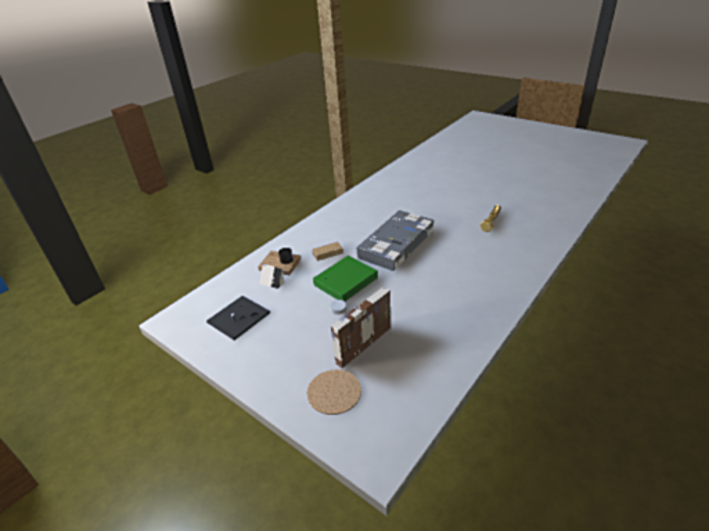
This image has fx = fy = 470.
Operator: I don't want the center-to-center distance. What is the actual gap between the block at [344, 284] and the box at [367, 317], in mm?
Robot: about 118 millimeters
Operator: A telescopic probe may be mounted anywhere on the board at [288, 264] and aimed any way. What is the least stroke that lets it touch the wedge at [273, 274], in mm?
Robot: about 19 millimeters
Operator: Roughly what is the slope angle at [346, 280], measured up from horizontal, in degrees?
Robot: about 1°
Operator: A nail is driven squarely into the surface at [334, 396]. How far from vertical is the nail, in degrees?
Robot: about 0°
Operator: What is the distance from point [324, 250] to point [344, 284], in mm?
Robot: about 158 millimeters
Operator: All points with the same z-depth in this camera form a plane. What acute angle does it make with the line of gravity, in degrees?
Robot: about 37°
